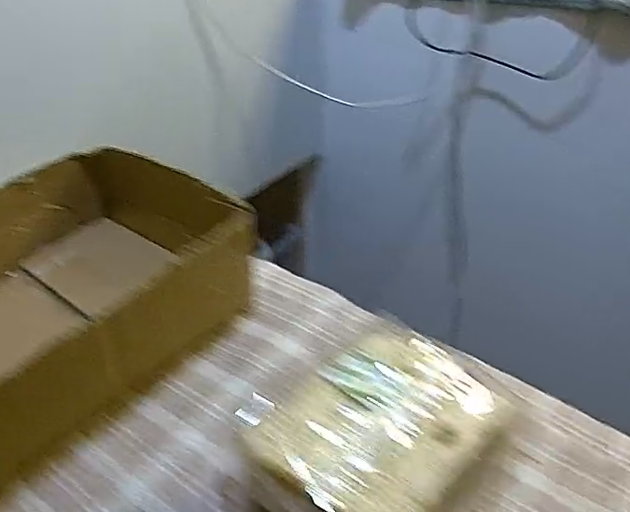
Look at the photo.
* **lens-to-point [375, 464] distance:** 0.20 meters
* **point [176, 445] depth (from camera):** 0.26 meters
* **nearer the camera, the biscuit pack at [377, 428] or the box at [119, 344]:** the biscuit pack
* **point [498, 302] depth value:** 0.75 meters
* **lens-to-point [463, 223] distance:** 0.73 meters
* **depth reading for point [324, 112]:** 0.78 meters
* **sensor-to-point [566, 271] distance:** 0.67 meters
